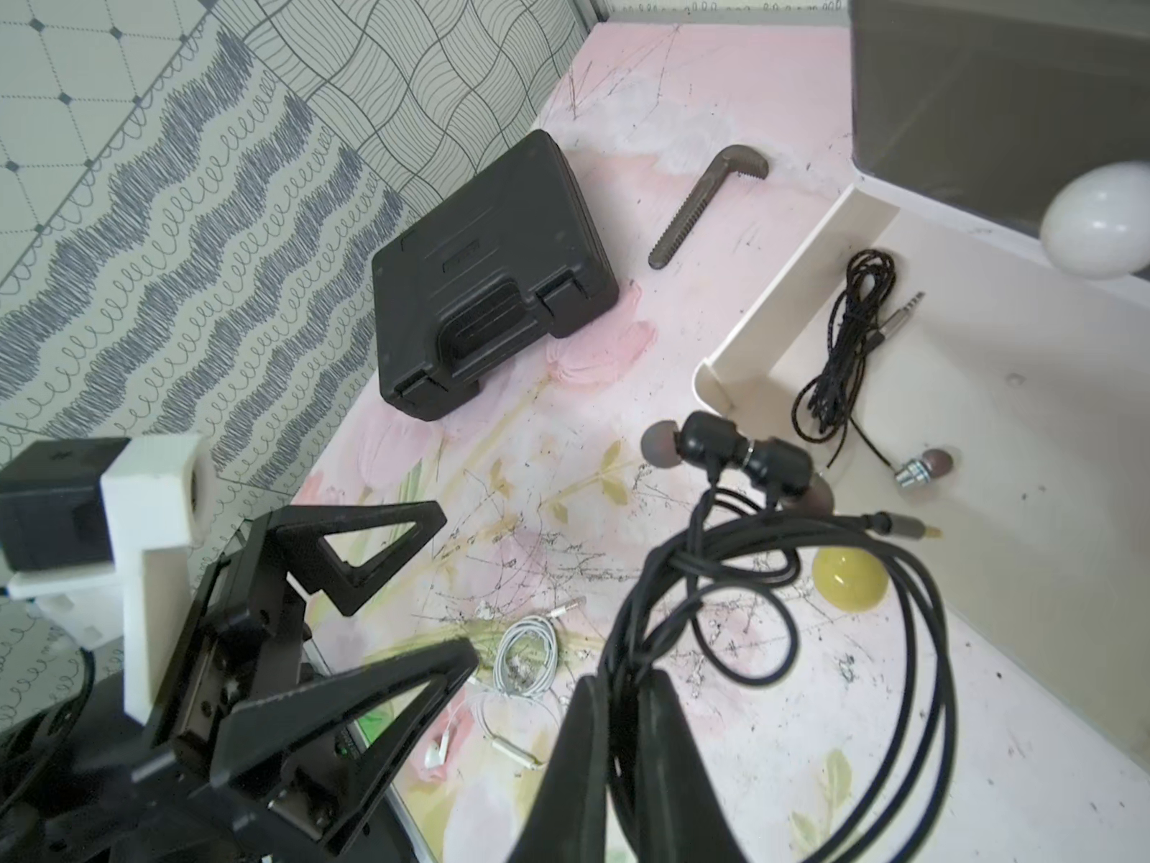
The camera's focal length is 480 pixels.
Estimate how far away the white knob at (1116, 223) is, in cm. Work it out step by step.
True span ≈ 2.8 cm
Edge pixels: (1098, 168), (1132, 272)
Span in pixels = √((1132 - 1098)² + (272 - 168)²) = 109 px
Depth = focal length × true span / span in pixels = 480 × 2.8 / 109 = 12.3 cm
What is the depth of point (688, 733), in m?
0.076
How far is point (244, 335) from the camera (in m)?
0.494
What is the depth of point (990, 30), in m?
0.131
